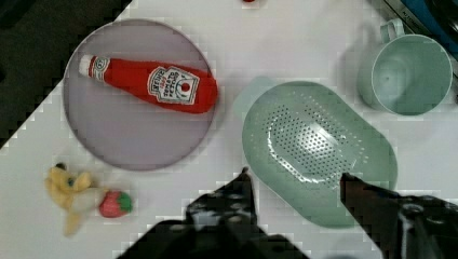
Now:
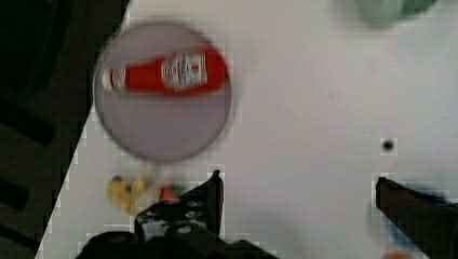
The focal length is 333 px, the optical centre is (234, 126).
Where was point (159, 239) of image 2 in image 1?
on the gripper
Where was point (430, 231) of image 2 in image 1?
on the gripper
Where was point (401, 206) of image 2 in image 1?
on the gripper
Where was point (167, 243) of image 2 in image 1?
on the gripper
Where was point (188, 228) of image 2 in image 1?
on the gripper
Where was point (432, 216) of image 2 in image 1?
on the gripper
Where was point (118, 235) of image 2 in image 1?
on the gripper
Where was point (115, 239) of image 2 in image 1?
on the gripper
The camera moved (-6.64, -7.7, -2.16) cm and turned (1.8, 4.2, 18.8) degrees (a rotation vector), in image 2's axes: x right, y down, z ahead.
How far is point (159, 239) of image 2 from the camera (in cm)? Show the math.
Match in image 1: it moves with the camera, so can't triangulate
Depth ~ 10.5 cm
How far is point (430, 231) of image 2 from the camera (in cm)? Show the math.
Match in image 1: it moves with the camera, so can't triangulate
Depth ~ 12.8 cm
